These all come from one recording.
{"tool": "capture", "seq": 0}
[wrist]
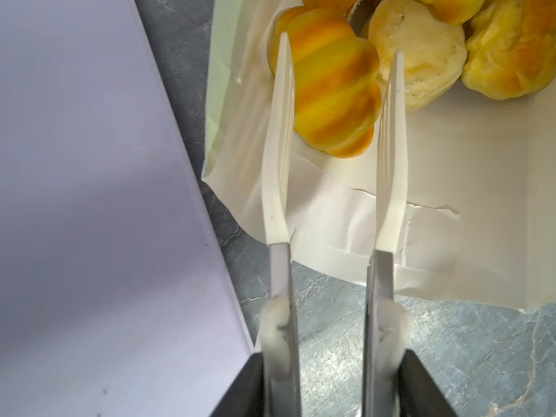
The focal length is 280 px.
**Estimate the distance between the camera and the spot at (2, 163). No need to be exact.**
~0.23m

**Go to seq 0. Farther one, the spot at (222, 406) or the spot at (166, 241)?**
The spot at (166, 241)

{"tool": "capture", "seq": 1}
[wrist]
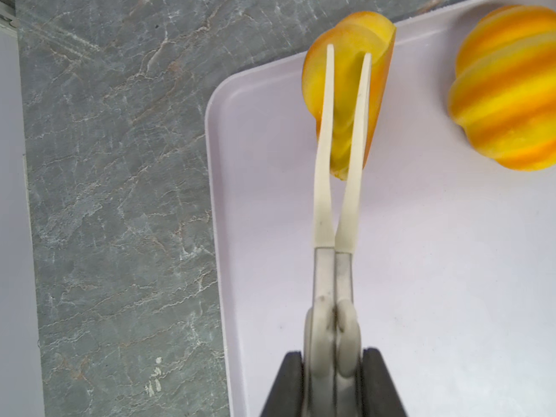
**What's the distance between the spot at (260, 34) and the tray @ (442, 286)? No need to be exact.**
~0.24m

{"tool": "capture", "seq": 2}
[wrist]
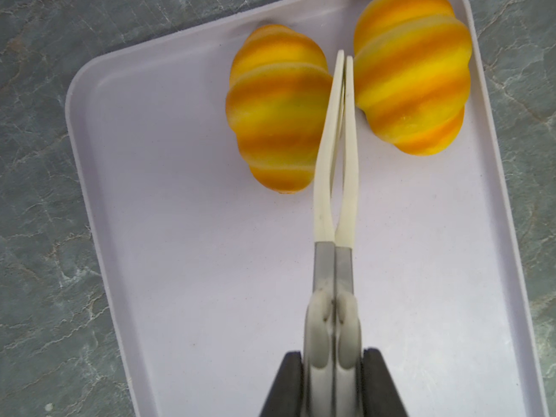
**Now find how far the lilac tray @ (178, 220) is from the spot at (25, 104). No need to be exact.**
~0.14m

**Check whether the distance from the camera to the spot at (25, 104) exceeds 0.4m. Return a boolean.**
False

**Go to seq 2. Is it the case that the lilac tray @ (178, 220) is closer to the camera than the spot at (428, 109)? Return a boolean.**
False

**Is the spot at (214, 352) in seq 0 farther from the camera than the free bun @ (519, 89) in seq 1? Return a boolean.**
True

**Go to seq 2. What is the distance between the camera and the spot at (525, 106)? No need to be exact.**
~0.16m

